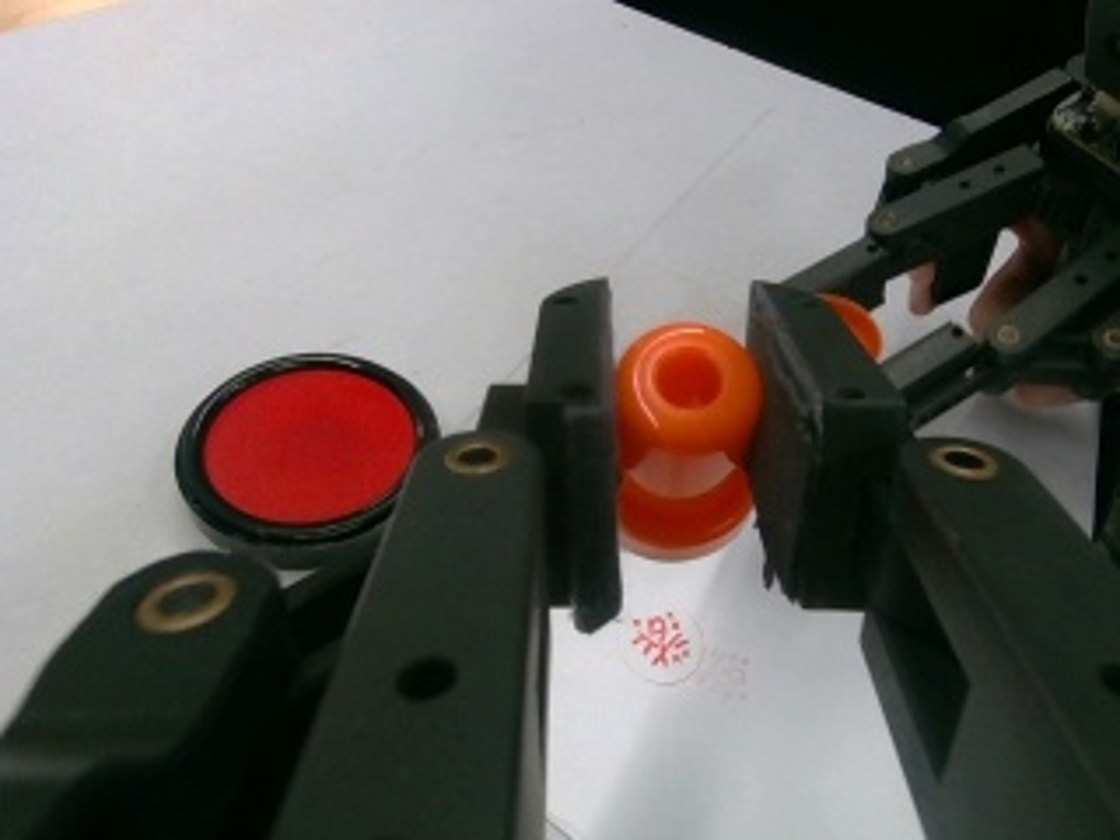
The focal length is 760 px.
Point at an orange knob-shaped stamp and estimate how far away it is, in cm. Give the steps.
Pixel: (684, 372)
Edges: (689, 323), (689, 558)
Apparent size = 558 - 323 = 235 px
True size ≈ 3.2 cm
Distance = focal length × true size / apparent size = 760 × 3.2 / 235 = 10.3 cm
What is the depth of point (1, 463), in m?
0.20
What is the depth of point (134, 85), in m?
0.33
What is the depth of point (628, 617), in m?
0.21
